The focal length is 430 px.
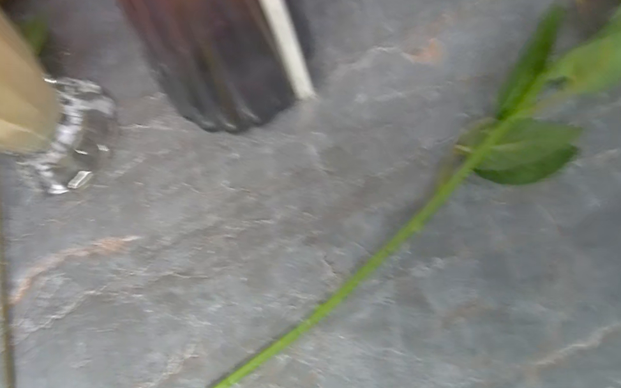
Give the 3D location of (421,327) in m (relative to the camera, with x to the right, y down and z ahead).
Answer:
(0.059, 0.069, 0.246)

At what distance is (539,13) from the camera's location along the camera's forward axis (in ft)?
0.958

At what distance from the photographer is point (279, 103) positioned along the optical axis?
27.4cm

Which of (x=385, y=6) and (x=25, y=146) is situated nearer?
(x=25, y=146)

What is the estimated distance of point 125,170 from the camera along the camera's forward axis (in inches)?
11.72

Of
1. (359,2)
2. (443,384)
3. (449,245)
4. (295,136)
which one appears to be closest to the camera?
(443,384)

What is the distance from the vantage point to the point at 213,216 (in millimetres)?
279

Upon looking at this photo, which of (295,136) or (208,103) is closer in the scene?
(208,103)

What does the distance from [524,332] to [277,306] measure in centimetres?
12.9

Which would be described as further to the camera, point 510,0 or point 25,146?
point 510,0

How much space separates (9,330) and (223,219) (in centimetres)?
17.7

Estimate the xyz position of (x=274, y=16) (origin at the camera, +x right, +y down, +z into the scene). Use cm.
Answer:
(-2.0, -8.2, 22.2)

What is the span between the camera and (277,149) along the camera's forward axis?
0.287m

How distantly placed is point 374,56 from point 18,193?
280mm

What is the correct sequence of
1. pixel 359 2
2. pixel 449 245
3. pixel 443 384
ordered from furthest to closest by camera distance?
pixel 359 2 > pixel 449 245 > pixel 443 384

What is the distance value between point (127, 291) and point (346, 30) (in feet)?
0.724

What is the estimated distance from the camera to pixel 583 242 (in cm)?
25.1

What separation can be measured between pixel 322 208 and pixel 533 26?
0.518 ft

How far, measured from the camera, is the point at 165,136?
11.86 inches

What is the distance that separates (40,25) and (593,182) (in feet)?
1.354

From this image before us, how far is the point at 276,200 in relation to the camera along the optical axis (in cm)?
27.7

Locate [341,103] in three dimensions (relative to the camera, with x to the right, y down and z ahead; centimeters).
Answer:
(1.7, -5.3, 29.1)

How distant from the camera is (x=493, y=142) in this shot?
0.863ft
